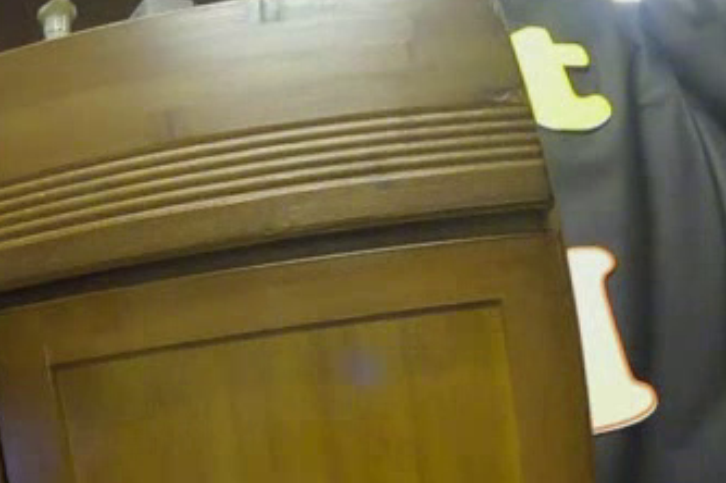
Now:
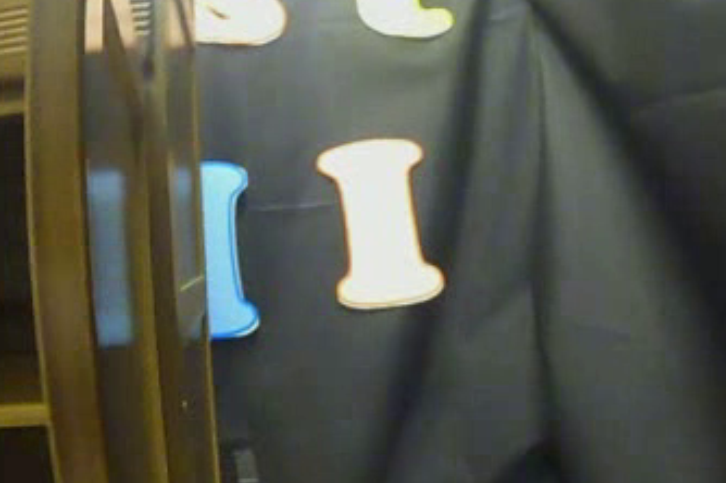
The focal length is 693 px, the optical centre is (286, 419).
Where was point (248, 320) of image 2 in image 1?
hidden
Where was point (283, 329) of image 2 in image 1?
hidden
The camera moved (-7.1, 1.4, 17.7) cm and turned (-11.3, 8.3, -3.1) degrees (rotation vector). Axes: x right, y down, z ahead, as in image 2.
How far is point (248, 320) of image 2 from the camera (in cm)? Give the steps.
Match in image 1: hidden, so can't triangulate
Estimated depth ≈ 30.4 cm
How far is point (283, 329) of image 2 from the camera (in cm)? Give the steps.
Match in image 1: hidden, so can't triangulate
Estimated depth ≈ 30.9 cm
